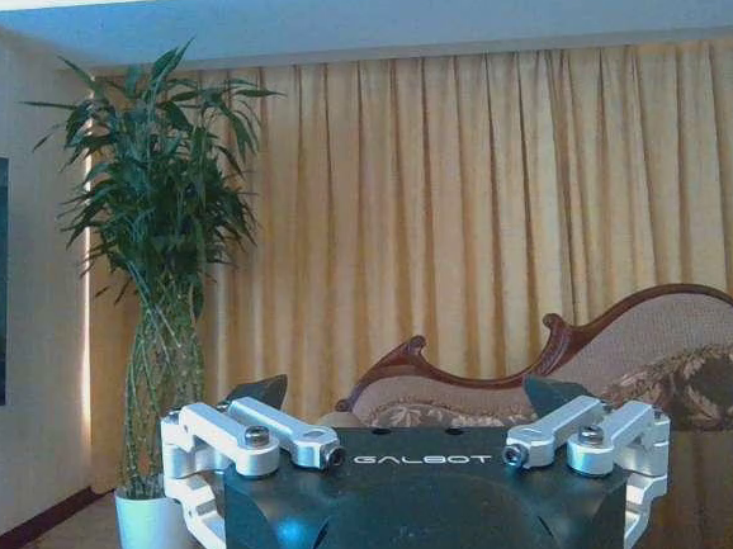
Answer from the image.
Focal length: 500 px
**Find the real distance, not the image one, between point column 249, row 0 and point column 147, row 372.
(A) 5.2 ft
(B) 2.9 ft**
(A)

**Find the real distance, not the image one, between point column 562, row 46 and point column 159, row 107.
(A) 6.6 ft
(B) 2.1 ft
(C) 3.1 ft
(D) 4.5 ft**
(A)

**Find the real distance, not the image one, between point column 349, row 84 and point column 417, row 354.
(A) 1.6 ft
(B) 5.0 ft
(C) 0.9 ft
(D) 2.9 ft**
(B)

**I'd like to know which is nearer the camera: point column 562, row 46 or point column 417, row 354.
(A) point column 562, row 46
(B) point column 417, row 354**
(B)

